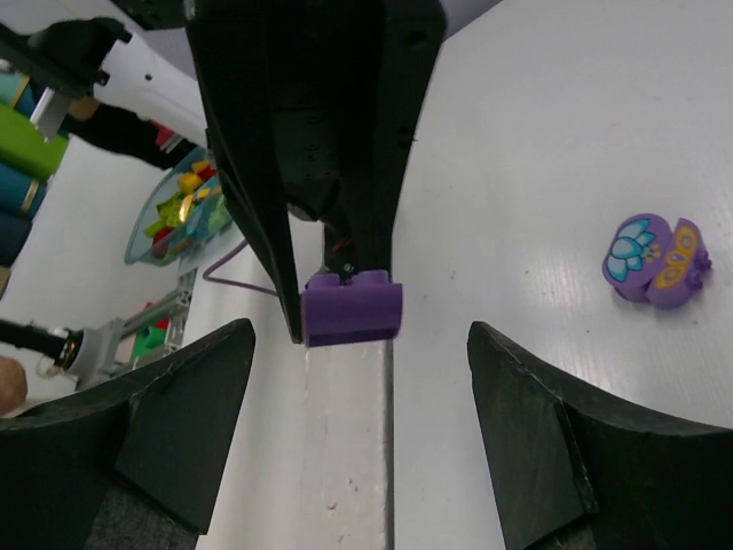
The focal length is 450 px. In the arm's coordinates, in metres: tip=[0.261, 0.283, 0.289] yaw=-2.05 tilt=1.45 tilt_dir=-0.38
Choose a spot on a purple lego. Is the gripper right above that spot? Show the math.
Purple lego: pixel (352, 311)
Going straight down, the gripper lands at: (359, 328)
Gap right in the image ≈ 0.004 m
Gap up in the image ≈ 0.002 m
Image right, in the arm's axes = (cos(yaw), sin(yaw)) = (cos(-2.05), sin(-2.05)) = (-0.461, -0.887)
Image up, in the arm's axes = (-sin(yaw), cos(yaw)) = (0.887, -0.461)
Move = gap right · image right + gap up · image up = 0.004 · (-0.461, -0.887) + 0.002 · (0.887, -0.461) = (0.000, -0.004) m
Goal = tip + move = (0.261, 0.283) + (0.000, -0.004) = (0.261, 0.279) m
Distance to move = √(0.000² + (-0.004)²) = 0.004 m
Lined up (within 0.02 m)? 0.004 < 0.02, so yes
